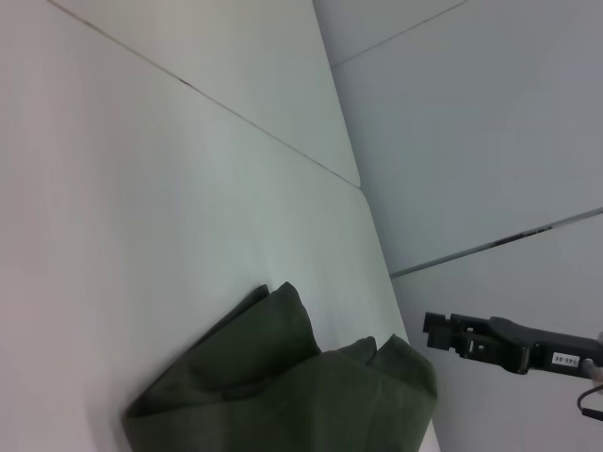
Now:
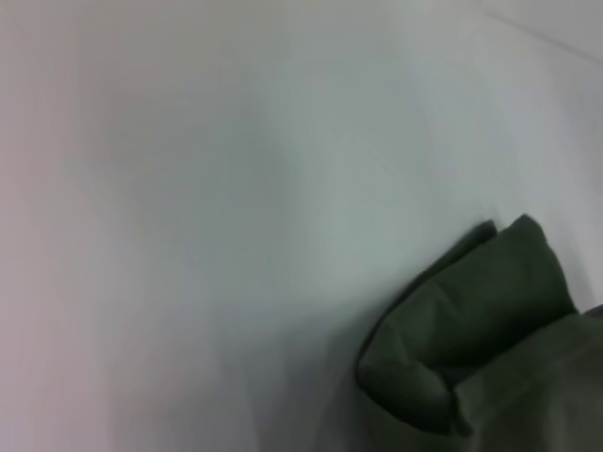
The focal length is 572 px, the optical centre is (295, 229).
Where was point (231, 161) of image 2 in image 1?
[79, 214]
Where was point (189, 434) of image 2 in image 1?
[38, 404]
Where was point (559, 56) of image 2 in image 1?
[314, 171]
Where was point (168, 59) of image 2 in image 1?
[40, 135]
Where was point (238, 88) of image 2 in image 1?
[88, 162]
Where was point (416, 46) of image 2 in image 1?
[215, 150]
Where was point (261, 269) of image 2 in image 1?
[95, 295]
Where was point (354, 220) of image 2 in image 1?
[163, 269]
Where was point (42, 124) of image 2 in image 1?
out of view
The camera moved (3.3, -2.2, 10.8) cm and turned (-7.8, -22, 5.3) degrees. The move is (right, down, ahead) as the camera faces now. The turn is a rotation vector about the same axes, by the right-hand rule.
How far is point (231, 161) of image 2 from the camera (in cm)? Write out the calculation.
Match in image 1: (79, 214)
Lens distortion: small
Corrected for the turn = (79, 214) rotated by (7.8, 22, -5.3) degrees = (303, 147)
Shift in x = 303 - 231 = 72 px
Pixels from centre = 303 - 295 = 8 px
Depth = (focal length × move right - pixels from centre × move ahead) / shift = (572 × 3.3 - 8 × 10.8) / 72 = (1887.6 - 86.4) / 72 = 1801.2 / 72 = 25.0 cm
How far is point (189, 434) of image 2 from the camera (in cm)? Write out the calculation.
Match in image 1: (38, 404)
Lens distortion: small
Corrected for the turn = (38, 404) rotated by (7.8, 22, -5.3) degrees = (289, 321)
Shift in y = 321 - 434 = -113 px
Pixels from centre = 321 - 229 = 92 px
Depth = (focal length × move down - pixels from centre × move ahead) / shift = (572 × (-2.2) - 92 × 10.8) / (-113) = (-1258.4 - 993.6) / (-113) = -2252 / (-113) = 19.9 cm
